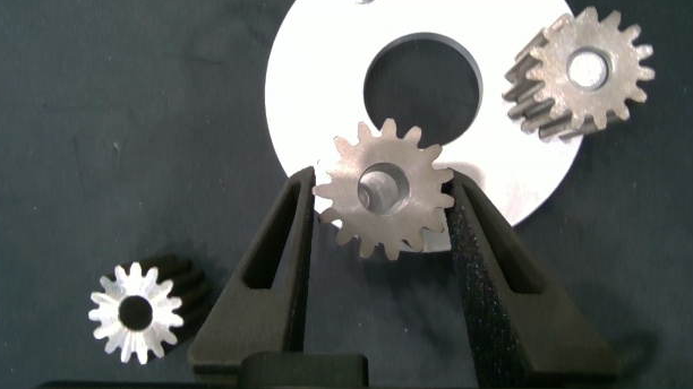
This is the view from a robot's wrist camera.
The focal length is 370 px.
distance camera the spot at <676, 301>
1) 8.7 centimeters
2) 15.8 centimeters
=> 2
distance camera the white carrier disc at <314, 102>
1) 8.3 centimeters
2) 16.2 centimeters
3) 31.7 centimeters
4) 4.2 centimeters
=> 2
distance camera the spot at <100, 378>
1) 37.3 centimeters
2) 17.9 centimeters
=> 2
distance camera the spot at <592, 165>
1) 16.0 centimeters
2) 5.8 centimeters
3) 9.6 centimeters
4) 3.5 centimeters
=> 1
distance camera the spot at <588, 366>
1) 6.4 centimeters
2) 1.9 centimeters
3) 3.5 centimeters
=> 1
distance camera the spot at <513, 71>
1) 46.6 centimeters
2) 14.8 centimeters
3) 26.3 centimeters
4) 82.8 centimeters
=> 2
